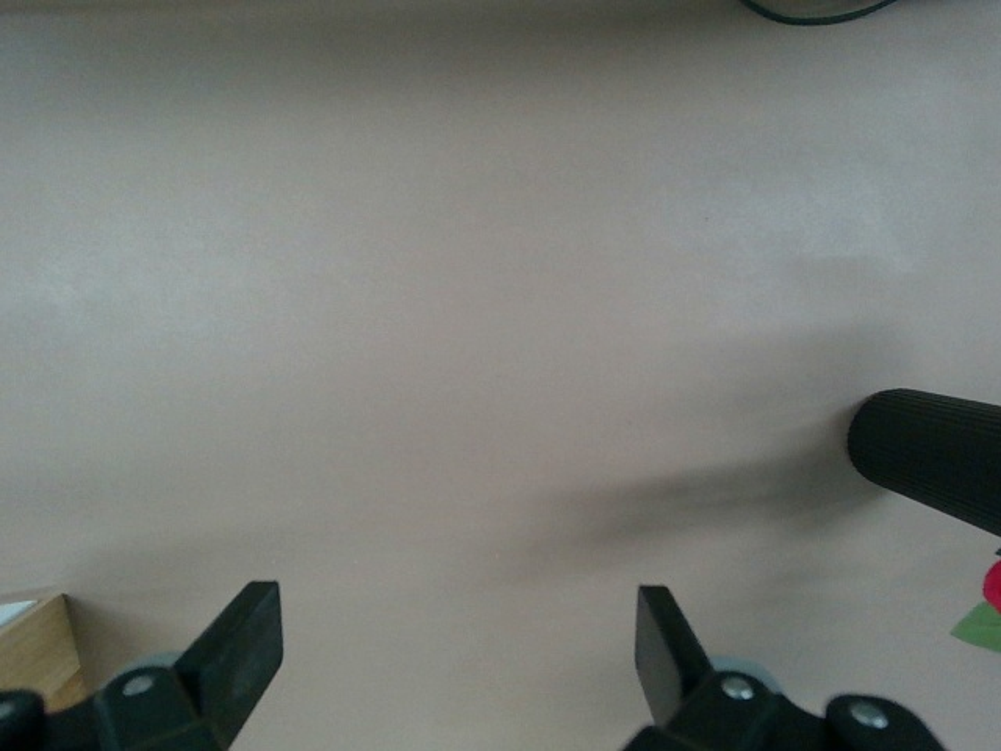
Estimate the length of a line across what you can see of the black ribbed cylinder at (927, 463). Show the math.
Actual span ~ 9.6 cm
Opposite edges: (920, 502), (941, 394)
Span in the image = sqrt((941 - 920)**2 + (502 - 394)**2) = 110 px
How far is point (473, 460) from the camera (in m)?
0.568
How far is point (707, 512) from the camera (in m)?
0.588
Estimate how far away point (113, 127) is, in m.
0.516
